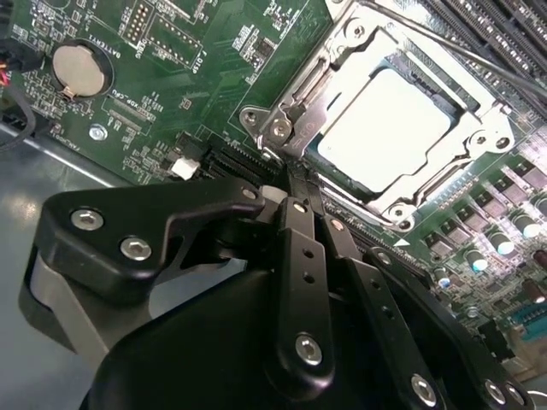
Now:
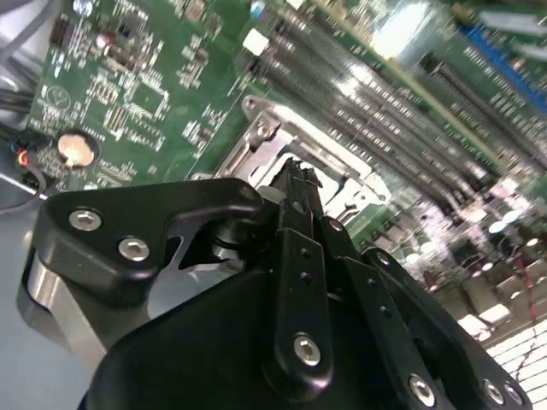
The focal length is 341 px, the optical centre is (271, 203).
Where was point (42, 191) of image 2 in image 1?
[29, 134]
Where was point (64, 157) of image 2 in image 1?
[62, 83]
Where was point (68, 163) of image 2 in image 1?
[68, 91]
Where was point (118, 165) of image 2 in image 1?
[137, 98]
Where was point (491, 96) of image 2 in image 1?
out of view
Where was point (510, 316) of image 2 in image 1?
out of view
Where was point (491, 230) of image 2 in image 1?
out of view
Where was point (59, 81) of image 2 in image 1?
out of view
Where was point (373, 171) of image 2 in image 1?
[497, 102]
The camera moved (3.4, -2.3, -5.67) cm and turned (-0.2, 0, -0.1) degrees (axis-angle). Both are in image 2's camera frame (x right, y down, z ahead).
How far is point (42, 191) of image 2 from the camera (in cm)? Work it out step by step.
Same point in image 1: (29, 134)
Lens distortion: small
Corrected for the turn = (29, 134) rotated by (0.2, 0, 0.1) degrees = (29, 132)
Shift in y = 132 - 191 = -59 px
Pixels from centre = 132 - 203 = -71 px
Depth = (focal length · move down - pixels from centre · move ahead) / shift = (341 · (-2.3) - (-71) · (-5.67)) / (-59) = (-784.3 - 402.57) / (-59) = -1186.87 / (-59) = 20.1 cm
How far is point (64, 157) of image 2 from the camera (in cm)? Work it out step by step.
Same point in image 1: (62, 83)
Lens distortion: small
Corrected for the turn = (62, 83) rotated by (0.2, 0, 0.1) degrees = (62, 81)
Shift in y = 81 - 157 = -76 px
Pixels from centre = 81 - 203 = -122 px
Depth = (focal length · move down - pixels from centre · move ahead) / shift = (341 · (-2.3) - (-122) · (-5.67)) / (-76) = (-784.3 - 691.74) / (-76) = -1476.04 / (-76) = 19.4 cm
